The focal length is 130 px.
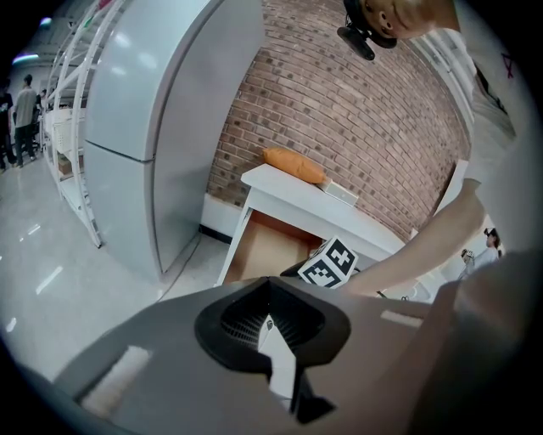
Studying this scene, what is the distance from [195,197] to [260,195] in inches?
23.69

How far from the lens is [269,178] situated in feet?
1.25

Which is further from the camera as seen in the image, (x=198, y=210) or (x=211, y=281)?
(x=198, y=210)

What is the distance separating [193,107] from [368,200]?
4.101ft

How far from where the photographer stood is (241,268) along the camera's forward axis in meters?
0.40

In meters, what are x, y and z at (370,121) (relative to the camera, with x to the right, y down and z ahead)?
(0.694, -0.650, 0.630)

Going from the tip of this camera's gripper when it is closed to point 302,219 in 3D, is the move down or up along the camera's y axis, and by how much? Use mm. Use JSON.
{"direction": "up", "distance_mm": 42}

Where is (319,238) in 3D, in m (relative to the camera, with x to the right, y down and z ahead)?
(0.193, 0.088, 0.476)

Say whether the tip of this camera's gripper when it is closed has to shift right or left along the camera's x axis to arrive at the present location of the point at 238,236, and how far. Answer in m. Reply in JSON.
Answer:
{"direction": "left", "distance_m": 0.097}

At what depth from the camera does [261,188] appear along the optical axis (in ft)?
0.94

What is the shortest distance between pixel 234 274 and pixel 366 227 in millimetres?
588

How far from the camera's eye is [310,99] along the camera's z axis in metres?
0.61

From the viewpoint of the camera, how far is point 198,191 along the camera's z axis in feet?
2.47

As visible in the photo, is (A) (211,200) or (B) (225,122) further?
(A) (211,200)

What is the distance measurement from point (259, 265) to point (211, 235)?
0.80 metres

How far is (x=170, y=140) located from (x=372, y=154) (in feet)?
3.84

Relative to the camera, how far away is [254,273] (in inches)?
16.04

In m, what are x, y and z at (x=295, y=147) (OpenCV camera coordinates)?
(0.166, -0.442, 0.762)

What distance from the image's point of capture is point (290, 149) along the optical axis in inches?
30.35

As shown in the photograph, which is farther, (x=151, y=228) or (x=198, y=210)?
(x=198, y=210)

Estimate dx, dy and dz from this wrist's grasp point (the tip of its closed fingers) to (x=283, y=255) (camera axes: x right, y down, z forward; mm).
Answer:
(46, 100, 371)

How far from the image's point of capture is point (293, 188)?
427mm

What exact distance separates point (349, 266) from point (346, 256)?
0.061ft

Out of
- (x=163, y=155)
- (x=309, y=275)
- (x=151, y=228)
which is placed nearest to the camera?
(x=309, y=275)

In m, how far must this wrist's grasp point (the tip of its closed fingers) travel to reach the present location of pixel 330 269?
0.12

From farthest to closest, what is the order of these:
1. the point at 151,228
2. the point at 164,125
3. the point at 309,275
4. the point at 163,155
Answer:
the point at 151,228 → the point at 163,155 → the point at 164,125 → the point at 309,275

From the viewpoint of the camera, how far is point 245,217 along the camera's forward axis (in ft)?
1.28
